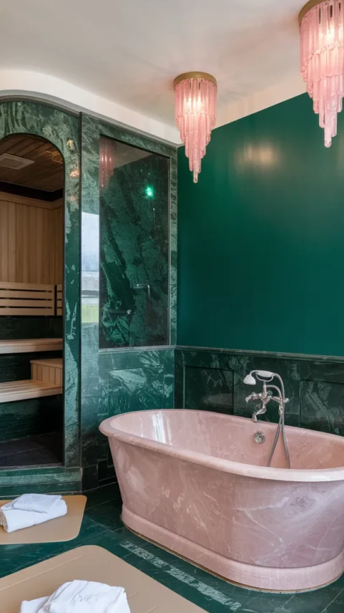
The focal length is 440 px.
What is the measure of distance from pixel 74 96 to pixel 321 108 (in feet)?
5.70

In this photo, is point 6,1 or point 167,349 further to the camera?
point 167,349

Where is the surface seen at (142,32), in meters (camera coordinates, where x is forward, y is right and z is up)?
(2.46, -0.16, 1.50)

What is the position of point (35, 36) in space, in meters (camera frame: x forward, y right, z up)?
(2.52, -0.77, 1.52)

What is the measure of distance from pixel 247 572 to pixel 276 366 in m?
1.32

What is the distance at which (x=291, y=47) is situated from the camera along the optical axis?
259cm

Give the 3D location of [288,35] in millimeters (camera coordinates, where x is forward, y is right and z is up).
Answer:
(2474, 634, 1476)

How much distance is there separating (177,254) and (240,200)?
0.77 metres

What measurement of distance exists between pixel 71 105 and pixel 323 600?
323 cm

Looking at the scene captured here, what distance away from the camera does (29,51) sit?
8.80 ft

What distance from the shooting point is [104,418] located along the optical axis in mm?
3219

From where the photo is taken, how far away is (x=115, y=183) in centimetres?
340

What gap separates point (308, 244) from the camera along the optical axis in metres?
2.84

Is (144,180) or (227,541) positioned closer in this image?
(227,541)

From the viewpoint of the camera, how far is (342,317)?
8.69ft

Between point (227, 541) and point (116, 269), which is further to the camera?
point (116, 269)

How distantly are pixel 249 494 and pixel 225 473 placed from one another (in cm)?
13

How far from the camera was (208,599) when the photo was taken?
1873 mm

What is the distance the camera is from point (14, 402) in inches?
156

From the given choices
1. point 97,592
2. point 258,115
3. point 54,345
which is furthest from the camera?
point 54,345

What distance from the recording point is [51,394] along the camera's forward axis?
4.02 m

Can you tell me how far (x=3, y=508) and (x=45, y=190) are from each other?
12.2 feet

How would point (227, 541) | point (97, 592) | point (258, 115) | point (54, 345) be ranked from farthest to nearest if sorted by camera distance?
point (54, 345)
point (258, 115)
point (227, 541)
point (97, 592)
